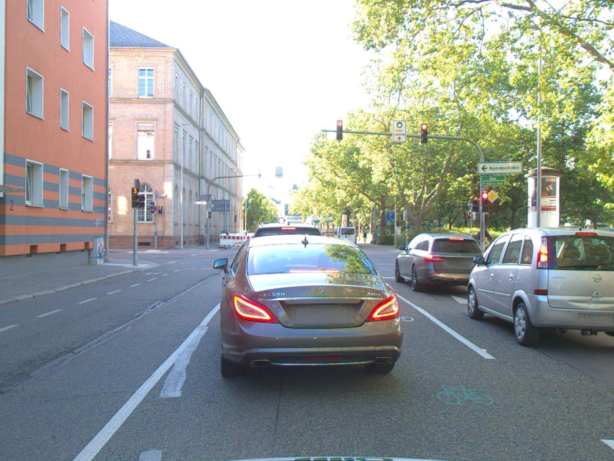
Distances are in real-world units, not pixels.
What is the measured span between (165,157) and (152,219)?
4.39m

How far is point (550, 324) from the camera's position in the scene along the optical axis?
8.12 metres

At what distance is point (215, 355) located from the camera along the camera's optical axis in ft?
25.2

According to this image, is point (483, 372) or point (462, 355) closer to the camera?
point (483, 372)

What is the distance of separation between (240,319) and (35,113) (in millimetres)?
17534

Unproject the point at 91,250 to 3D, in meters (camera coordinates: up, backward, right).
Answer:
(-0.79, -25.71, -8.92)

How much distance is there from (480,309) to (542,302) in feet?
8.96

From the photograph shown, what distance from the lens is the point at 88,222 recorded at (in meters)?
24.8

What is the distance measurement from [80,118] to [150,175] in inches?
804

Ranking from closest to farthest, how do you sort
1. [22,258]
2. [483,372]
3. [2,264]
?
[483,372]
[2,264]
[22,258]

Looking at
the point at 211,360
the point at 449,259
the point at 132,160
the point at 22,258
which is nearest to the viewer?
the point at 211,360

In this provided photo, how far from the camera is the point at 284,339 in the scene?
5.53 metres

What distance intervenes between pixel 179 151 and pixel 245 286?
1674 inches

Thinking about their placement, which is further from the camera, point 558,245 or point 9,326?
point 9,326

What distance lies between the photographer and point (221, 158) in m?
70.0

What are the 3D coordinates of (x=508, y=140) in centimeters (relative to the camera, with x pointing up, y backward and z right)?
(664, -4809, 1568)

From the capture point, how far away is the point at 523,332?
28.5ft

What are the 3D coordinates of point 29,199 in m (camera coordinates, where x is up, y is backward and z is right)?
(0.98, -20.39, -9.10)

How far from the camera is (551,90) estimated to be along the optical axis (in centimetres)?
2155

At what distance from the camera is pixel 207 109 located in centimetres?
5943

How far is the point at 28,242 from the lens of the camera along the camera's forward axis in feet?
63.3

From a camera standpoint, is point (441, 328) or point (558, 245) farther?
point (441, 328)

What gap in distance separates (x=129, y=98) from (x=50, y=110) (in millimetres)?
23962
